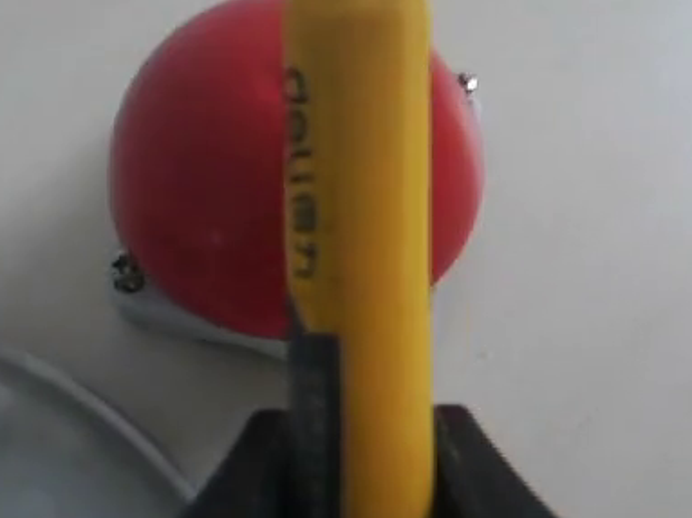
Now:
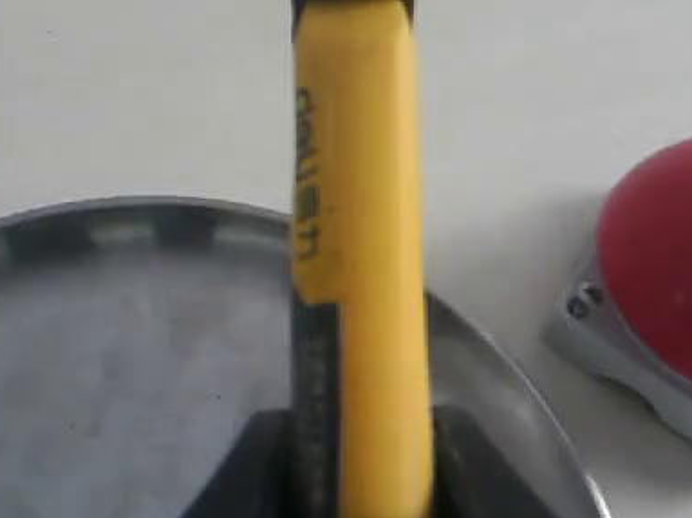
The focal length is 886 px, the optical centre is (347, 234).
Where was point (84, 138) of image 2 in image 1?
out of view
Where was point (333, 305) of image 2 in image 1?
moved
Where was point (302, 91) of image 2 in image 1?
moved
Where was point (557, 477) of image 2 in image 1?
[156, 501]
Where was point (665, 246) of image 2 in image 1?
[156, 183]
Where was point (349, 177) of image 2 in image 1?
moved
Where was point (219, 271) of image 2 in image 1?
out of view
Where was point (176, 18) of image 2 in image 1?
out of view
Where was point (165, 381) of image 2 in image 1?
out of view
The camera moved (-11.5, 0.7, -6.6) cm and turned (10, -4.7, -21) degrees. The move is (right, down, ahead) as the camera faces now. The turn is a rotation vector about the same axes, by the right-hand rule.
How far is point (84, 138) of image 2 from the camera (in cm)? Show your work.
In image 1: out of view, so can't triangulate
Estimated depth ≈ 31.9 cm
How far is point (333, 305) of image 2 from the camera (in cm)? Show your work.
In image 1: it moved, so can't triangulate
Estimated depth ≈ 8.3 cm
